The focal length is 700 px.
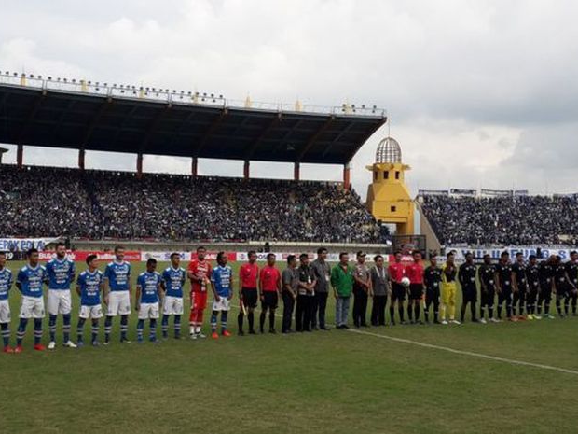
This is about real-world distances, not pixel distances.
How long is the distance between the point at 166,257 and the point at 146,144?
42.2 feet

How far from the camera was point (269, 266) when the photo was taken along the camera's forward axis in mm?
16373

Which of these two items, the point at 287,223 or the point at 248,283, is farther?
the point at 287,223

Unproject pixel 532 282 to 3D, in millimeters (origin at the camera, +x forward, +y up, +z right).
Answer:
(19975, -1866, 6971)

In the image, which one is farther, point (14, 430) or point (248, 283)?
point (248, 283)

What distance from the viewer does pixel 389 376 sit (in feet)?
36.5

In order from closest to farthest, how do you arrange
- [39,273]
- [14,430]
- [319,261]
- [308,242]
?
[14,430]
[39,273]
[319,261]
[308,242]

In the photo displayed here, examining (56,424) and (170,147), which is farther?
(170,147)

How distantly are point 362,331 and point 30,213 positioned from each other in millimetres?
44125

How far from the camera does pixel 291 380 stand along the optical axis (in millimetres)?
10774

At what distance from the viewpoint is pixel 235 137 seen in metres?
61.9

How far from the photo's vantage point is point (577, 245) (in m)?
65.1

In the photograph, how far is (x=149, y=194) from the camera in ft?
205

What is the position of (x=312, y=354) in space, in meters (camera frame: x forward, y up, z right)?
(13.32, -2.62, 0.45)

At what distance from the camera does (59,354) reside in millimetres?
13250

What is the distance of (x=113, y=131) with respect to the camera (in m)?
58.0

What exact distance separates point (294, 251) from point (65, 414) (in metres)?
51.5

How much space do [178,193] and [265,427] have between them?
56.7m

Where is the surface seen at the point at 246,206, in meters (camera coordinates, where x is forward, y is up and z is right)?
(64.67, 0.95, -3.94)

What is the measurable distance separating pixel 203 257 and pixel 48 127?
44666 mm

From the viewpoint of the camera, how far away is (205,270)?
52.0ft

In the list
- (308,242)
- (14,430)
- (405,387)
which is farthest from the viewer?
(308,242)

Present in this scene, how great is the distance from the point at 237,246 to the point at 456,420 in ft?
163
